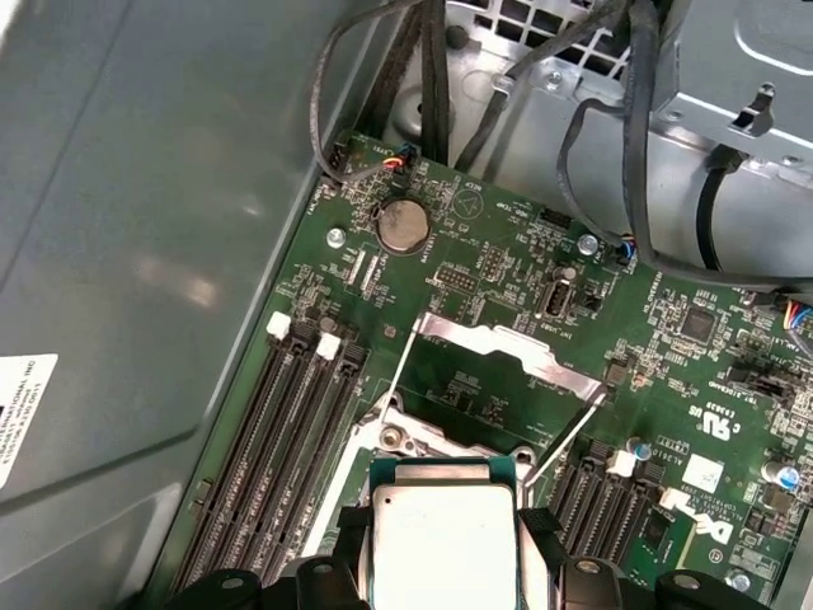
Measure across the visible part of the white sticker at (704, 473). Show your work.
Actual span ≈ 1.4 cm
Endpoints: (686, 467), (719, 479)
Span in the image = √((719 - 686)² + (479 - 467)²) = 35 px
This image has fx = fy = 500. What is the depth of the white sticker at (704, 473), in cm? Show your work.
Depth = focal length · actual span / span in the image = 500 · 1.4 / 35 = 20.0 cm
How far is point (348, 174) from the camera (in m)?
0.191
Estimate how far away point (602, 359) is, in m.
0.197
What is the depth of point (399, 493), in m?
0.145
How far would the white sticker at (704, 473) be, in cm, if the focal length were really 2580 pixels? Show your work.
Depth = focal length · actual span / span in the image = 2580 · 1.4 / 35 = 103.2 cm
